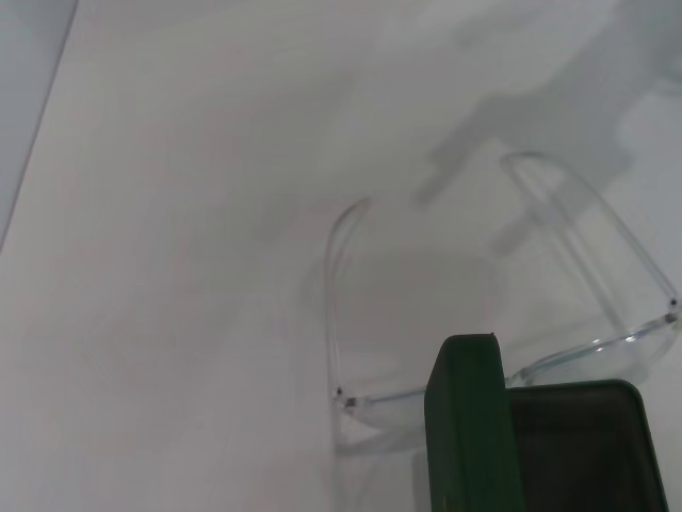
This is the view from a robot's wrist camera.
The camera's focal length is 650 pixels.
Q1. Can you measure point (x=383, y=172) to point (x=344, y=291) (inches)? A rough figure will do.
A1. 3 in

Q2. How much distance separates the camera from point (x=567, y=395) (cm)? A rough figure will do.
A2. 28 cm

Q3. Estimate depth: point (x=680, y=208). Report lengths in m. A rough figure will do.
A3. 0.32 m

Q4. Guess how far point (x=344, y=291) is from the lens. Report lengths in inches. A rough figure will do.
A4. 14 in

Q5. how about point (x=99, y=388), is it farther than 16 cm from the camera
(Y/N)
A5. Y

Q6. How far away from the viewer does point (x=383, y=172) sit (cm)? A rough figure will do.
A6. 40 cm

